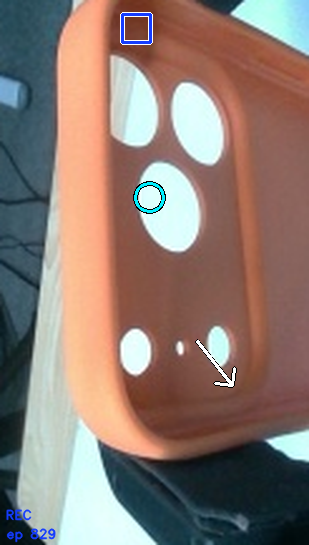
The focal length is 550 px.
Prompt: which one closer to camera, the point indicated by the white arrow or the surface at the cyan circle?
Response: the point indicated by the white arrow

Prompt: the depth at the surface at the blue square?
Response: 8.4 cm

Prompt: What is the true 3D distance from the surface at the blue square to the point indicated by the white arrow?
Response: 5.8 cm

